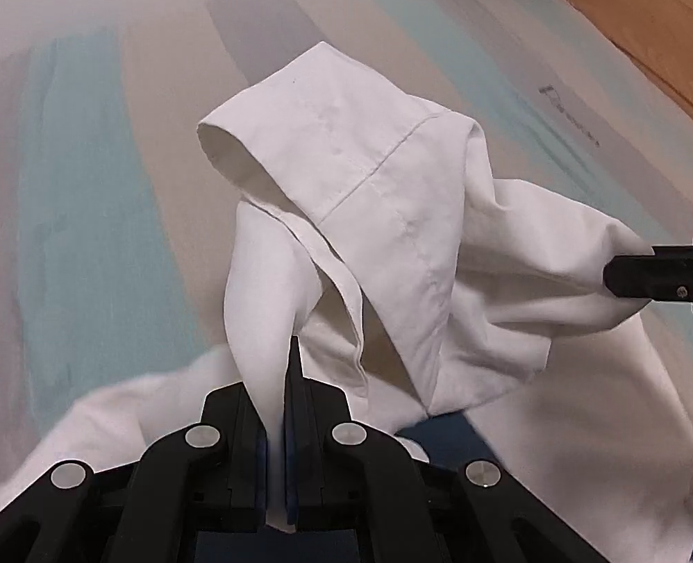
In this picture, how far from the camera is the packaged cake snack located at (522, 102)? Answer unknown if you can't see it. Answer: unknown
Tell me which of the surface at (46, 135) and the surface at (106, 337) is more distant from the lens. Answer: the surface at (46, 135)
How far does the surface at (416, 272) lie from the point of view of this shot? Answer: 14.0 centimeters
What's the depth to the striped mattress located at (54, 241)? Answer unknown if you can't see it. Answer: 31.6 centimeters
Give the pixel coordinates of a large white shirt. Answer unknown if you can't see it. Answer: (387, 213)
